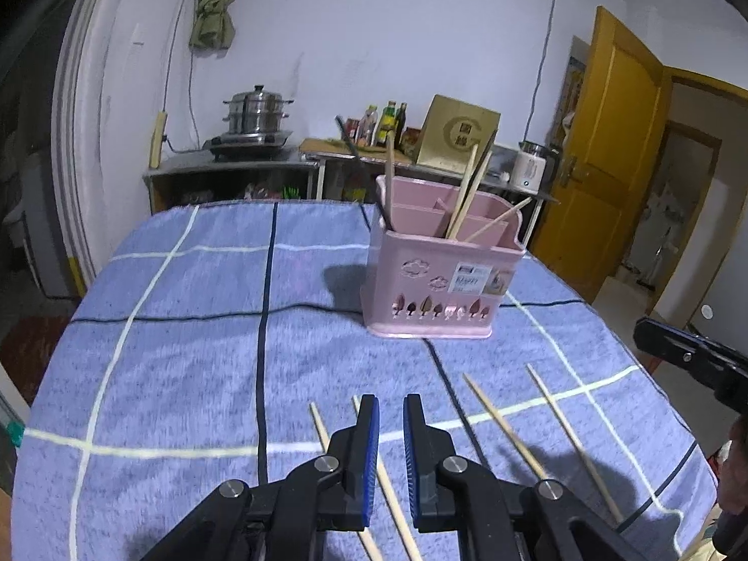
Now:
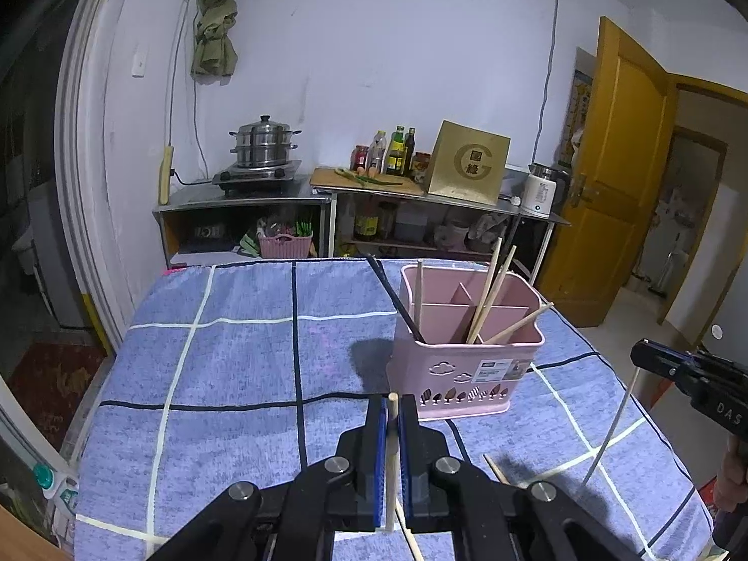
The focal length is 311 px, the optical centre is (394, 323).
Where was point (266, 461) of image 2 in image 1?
[220, 363]
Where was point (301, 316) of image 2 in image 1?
[277, 245]
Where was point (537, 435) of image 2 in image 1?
[522, 363]
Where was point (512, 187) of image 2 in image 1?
[502, 164]
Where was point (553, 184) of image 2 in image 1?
[542, 161]
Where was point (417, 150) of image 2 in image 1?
[407, 125]
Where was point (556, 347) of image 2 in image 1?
[541, 290]
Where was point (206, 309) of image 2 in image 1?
[185, 241]
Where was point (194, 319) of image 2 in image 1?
[172, 249]
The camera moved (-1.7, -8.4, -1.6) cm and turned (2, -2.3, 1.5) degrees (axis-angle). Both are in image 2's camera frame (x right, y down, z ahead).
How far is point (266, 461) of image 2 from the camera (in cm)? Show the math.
Match in image 1: (220, 363)
Lens distortion: too large to triangulate
Depth ≈ 25.8 cm
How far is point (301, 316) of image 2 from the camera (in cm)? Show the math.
Match in image 1: (277, 245)
Lens distortion: too large to triangulate
Depth ≈ 44.7 cm
